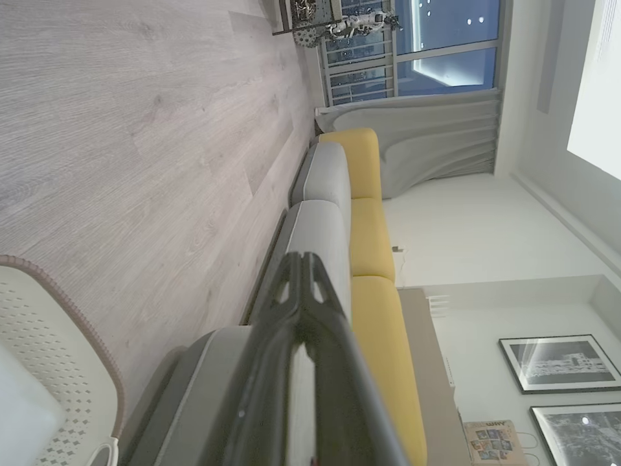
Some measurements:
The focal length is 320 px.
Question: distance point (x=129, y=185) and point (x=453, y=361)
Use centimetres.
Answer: 219 centimetres

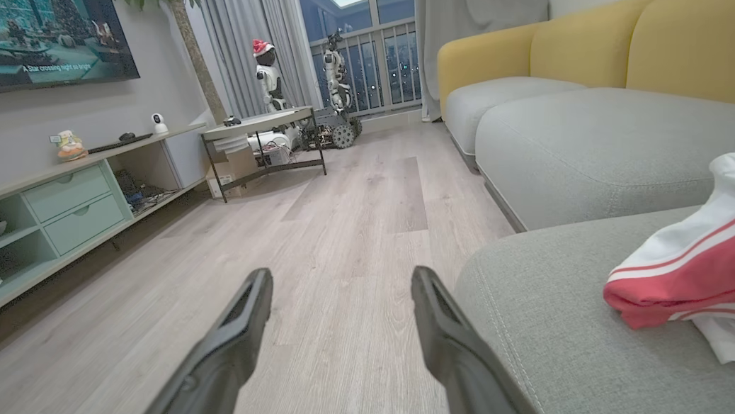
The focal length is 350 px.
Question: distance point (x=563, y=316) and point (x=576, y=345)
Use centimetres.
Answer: 4 centimetres

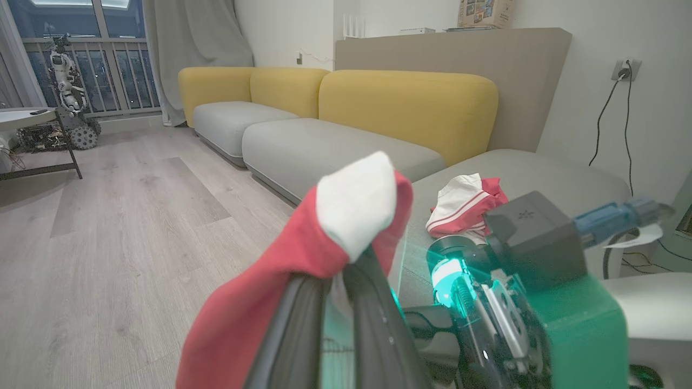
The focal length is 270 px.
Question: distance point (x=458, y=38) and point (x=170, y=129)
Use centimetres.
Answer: 297 centimetres

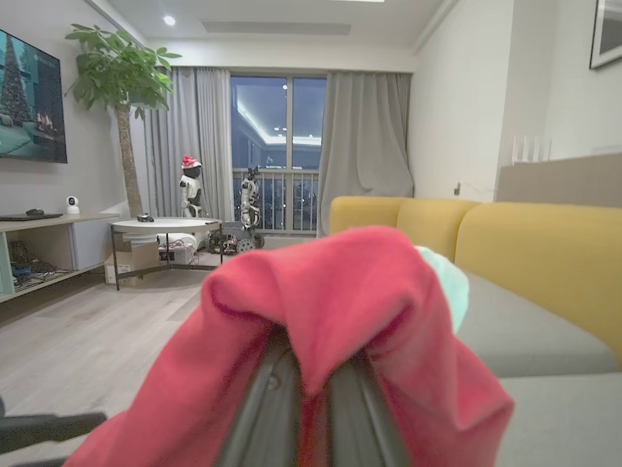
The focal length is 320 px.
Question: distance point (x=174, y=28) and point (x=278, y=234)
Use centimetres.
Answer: 248 centimetres

